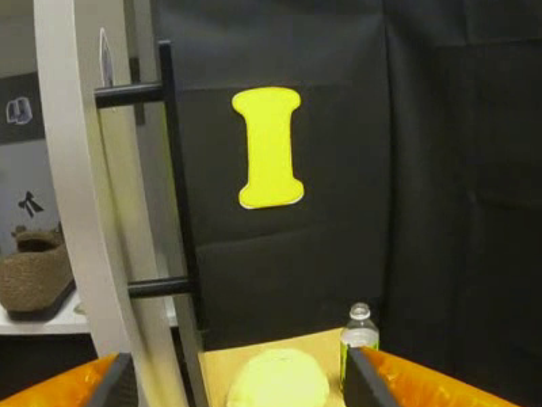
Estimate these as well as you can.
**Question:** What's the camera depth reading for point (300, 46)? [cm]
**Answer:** 102.0 cm

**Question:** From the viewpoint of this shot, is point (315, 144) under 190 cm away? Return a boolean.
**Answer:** true

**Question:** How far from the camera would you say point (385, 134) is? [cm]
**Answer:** 115.0 cm

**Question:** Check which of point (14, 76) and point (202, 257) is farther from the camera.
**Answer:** point (202, 257)

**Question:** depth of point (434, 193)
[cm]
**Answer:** 105.5 cm

